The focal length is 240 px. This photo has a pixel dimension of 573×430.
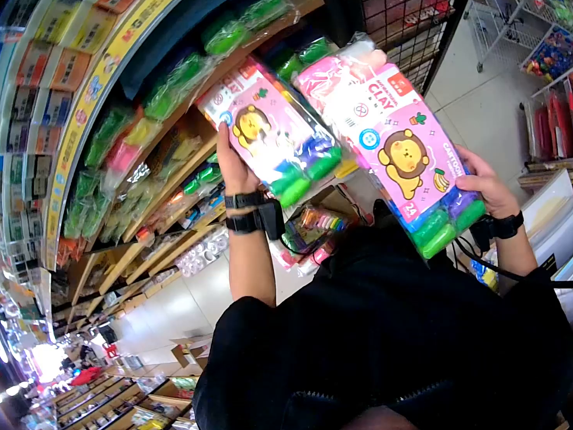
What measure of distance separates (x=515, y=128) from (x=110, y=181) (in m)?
2.095

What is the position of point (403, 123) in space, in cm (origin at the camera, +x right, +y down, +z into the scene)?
(14.5, -11.5, 26.0)

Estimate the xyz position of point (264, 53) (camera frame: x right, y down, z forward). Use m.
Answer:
(-0.052, -0.327, 0.405)

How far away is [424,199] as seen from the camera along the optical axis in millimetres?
273

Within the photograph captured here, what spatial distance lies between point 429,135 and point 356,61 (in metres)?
0.139

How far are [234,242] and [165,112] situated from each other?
9.58 inches

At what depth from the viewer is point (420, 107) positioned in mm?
253

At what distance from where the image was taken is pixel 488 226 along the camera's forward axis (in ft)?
0.944

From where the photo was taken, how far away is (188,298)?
2.281m

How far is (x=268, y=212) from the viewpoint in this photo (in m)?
0.388

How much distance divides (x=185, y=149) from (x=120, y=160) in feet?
0.567

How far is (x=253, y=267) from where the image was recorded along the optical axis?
40.4cm

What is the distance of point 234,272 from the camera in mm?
407

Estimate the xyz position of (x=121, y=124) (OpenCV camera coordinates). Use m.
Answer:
(-0.254, -0.133, 0.282)

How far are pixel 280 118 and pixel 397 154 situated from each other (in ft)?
0.579

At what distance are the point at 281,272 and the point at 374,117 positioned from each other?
0.757m

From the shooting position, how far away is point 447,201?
0.887 ft

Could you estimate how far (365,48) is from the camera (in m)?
0.258
